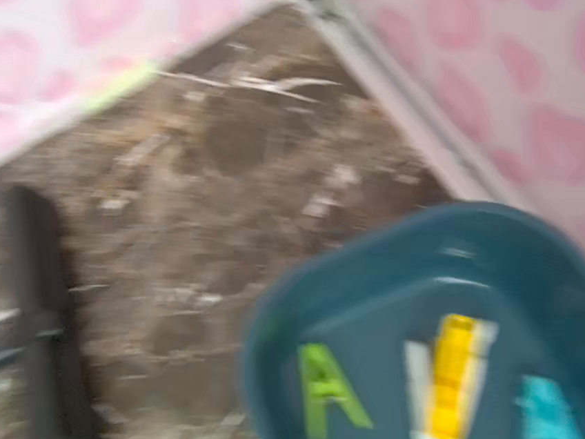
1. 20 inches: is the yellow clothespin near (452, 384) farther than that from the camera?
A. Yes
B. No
B
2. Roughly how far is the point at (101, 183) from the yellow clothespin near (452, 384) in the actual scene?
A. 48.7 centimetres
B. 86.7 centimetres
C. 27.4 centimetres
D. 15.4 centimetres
C
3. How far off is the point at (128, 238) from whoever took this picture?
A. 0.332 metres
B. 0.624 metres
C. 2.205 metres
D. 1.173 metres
A
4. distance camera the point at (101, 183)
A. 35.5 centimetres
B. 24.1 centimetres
A
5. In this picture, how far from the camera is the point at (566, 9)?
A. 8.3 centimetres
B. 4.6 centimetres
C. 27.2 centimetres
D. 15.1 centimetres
C
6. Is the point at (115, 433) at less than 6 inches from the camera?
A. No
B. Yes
A
